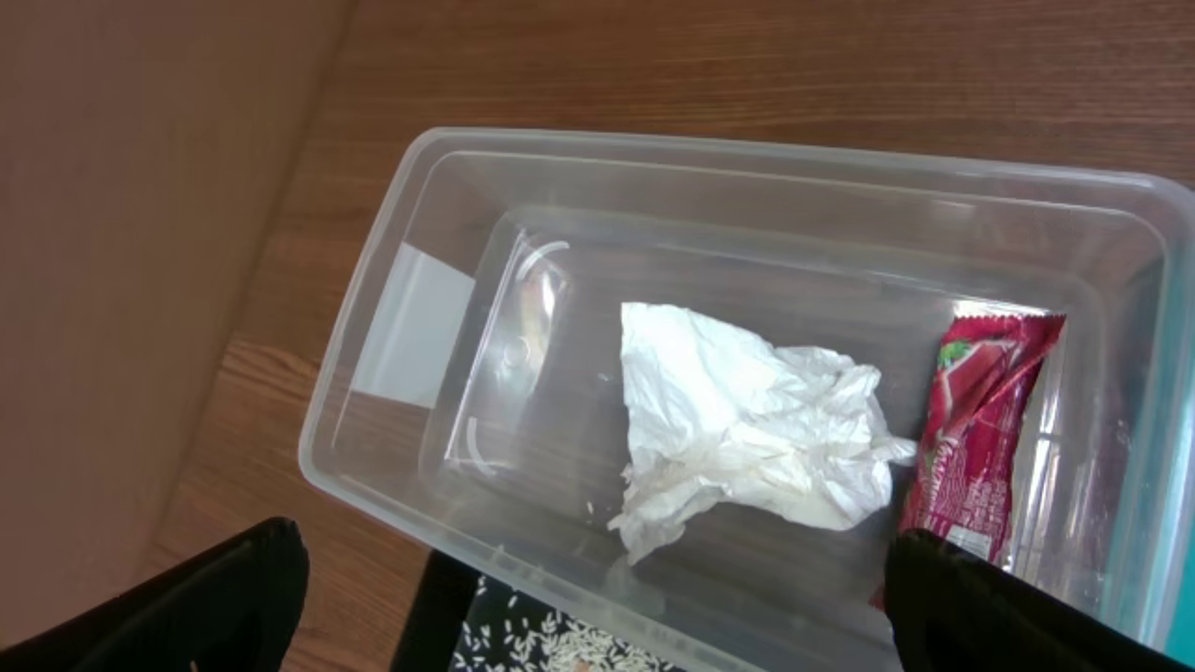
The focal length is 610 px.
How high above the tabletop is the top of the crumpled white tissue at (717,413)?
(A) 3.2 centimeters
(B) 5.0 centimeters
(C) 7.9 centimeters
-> (B) 5.0 centimeters
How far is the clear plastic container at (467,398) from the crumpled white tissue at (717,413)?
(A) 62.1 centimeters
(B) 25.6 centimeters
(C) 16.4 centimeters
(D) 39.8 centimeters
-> (C) 16.4 centimeters
